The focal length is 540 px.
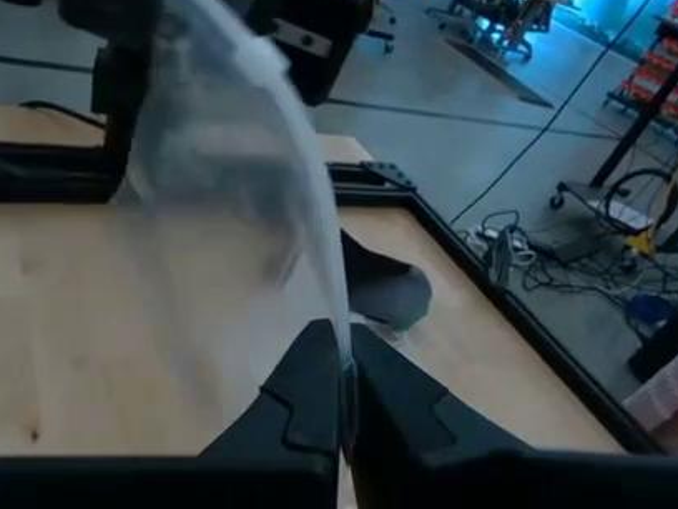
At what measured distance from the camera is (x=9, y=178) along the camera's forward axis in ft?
1.46

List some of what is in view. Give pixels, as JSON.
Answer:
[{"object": "clear bag", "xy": [316, 311]}]

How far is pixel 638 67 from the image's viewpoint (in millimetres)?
4917

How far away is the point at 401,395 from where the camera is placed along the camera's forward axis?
2.91 inches

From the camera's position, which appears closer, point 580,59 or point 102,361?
point 102,361

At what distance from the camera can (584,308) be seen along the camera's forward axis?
228.2cm

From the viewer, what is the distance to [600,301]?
2.37 metres

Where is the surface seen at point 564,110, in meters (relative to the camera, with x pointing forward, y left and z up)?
(4.823, -1.902, 1.226)

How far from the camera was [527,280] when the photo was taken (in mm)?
2293

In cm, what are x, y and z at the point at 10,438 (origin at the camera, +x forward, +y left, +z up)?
(30.3, 19.6, -11.0)

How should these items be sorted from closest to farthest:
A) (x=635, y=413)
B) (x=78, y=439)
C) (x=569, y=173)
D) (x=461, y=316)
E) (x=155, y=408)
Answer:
(x=78, y=439), (x=155, y=408), (x=461, y=316), (x=635, y=413), (x=569, y=173)

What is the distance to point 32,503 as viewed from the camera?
0.114 ft

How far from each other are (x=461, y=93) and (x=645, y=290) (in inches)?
87.45

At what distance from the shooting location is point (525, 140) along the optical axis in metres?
3.89

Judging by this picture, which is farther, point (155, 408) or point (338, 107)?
point (338, 107)

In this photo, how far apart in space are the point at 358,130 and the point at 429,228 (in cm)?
234.6

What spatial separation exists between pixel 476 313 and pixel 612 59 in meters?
5.86

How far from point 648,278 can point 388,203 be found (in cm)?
237.6
